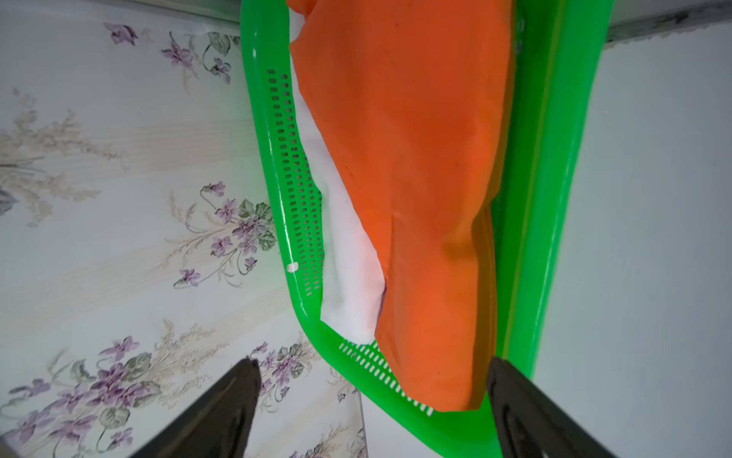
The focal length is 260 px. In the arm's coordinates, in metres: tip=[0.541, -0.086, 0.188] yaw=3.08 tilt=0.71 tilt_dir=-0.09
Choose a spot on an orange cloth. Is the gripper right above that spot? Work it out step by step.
Orange cloth: pixel (402, 70)
Spot straight below the gripper: (508, 215)
Offset right in the image: about -0.042 m
Offset up in the image: about 0.098 m
Image right, in the arm's axes = (cos(yaw), sin(yaw)) = (cos(3.08), sin(3.08)) = (-0.998, 0.062)
Image up, in the arm's axes = (-sin(yaw), cos(yaw)) = (-0.062, -0.998)
Move = offset right * image right + offset up * image up = -0.042 * (-0.998, 0.062) + 0.098 * (-0.062, -0.998) = (0.036, -0.100) m
Goal = tip + move = (0.541, -0.086) + (0.036, -0.100) = (0.577, -0.186) m
Length of the move = sqrt(0.036^2 + (-0.100)^2) = 0.106 m
Lined up (within 0.02 m)? 0.106 >= 0.02, so no
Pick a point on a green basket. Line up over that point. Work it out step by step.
Green basket: pixel (562, 37)
Spot straight below the gripper: (508, 215)
Offset right in the image: about 0.020 m
Offset up in the image: about 0.106 m
Image right, in the arm's axes = (cos(yaw), sin(yaw)) = (cos(3.08), sin(3.08)) = (-0.998, 0.062)
Image up, in the arm's axes = (-sin(yaw), cos(yaw)) = (-0.062, -0.998)
Move = offset right * image right + offset up * image up = 0.020 * (-0.998, 0.062) + 0.106 * (-0.062, -0.998) = (-0.027, -0.105) m
Goal = tip + move = (0.541, -0.086) + (-0.027, -0.105) = (0.514, -0.191) m
Length of the move = sqrt((-0.027)^2 + (-0.105)^2) = 0.108 m
Lined up before moving (within 0.02 m)? 0.108 >= 0.02, so no
